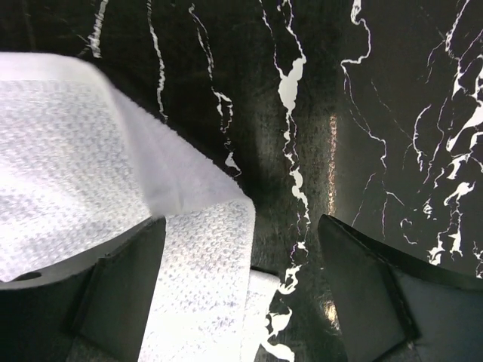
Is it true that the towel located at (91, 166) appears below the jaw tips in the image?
No.
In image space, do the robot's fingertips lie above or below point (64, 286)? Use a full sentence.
The robot's fingertips appear above point (64, 286) in the photo.
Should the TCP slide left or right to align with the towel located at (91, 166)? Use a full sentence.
To bring the tool in line with the towel located at (91, 166), nudge it left.
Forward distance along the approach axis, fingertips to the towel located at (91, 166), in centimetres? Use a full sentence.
The gripper's remaining advance to be level with the towel located at (91, 166) is 2.5 cm.
